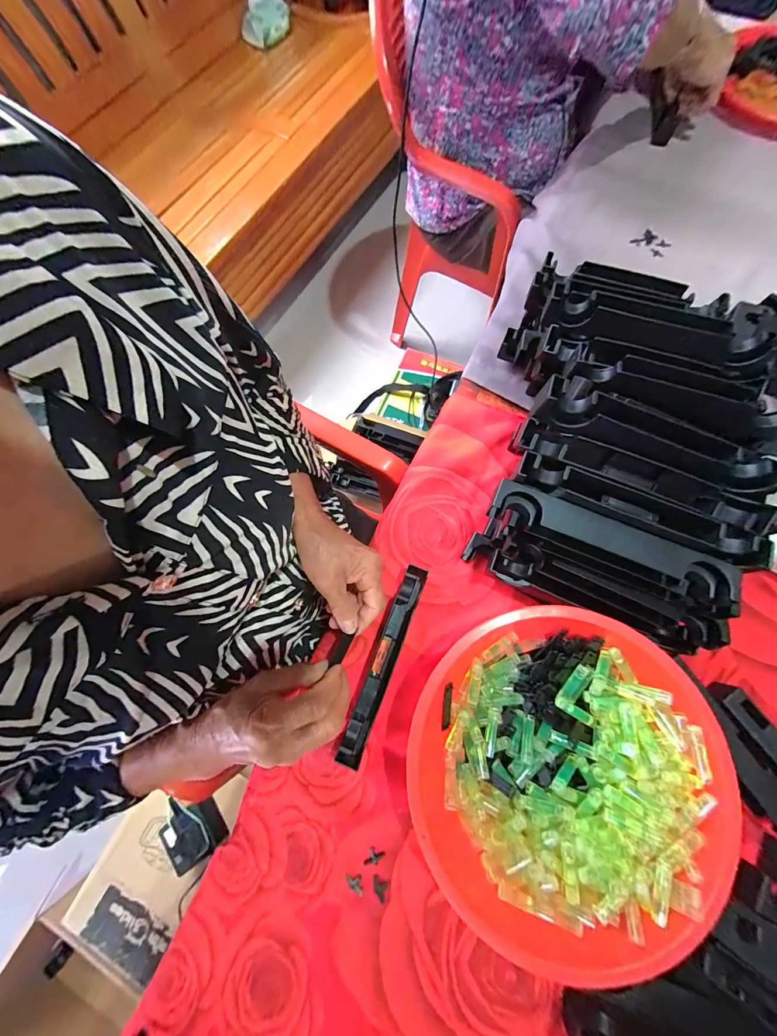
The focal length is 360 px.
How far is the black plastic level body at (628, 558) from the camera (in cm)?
29.6
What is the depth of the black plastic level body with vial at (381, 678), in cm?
36.3
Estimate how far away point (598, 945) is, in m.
0.276
